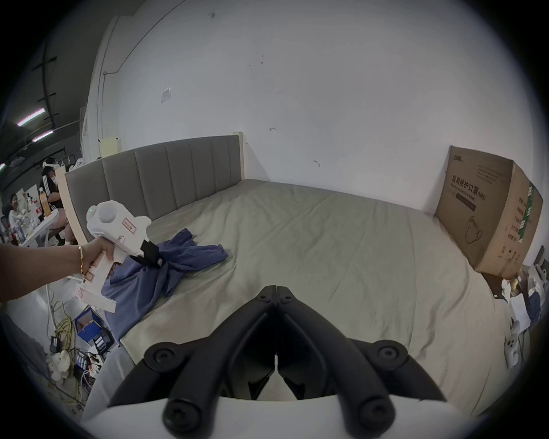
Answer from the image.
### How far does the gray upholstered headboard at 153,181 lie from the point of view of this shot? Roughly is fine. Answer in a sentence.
The depth of the gray upholstered headboard at 153,181 is 60 centimetres.

